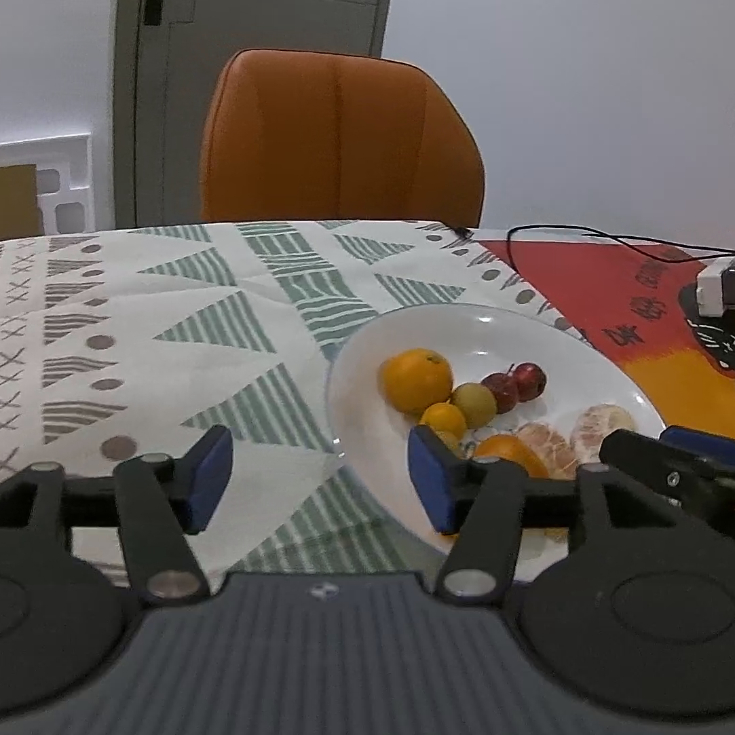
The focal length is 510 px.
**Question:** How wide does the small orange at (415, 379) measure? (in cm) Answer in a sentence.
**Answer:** The span of the small orange at (415, 379) from edge to edge is 4.0 centimeters.

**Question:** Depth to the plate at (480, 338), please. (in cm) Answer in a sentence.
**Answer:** In camera coordinates, the plate at (480, 338) has a depth of 32.3 centimeters.

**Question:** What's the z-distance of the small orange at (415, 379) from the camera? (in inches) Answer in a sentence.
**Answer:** The distance between the lens and the small orange at (415, 379) is 10.7 inches.

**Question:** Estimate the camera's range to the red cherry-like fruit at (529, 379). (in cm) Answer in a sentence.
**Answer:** The red cherry-like fruit at (529, 379) sits 29.8 centimeters from the camera.

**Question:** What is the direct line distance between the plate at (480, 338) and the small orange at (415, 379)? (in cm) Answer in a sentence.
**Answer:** distance from the plate at (480, 338) to the small orange at (415, 379) is roughly 7.6 centimeters

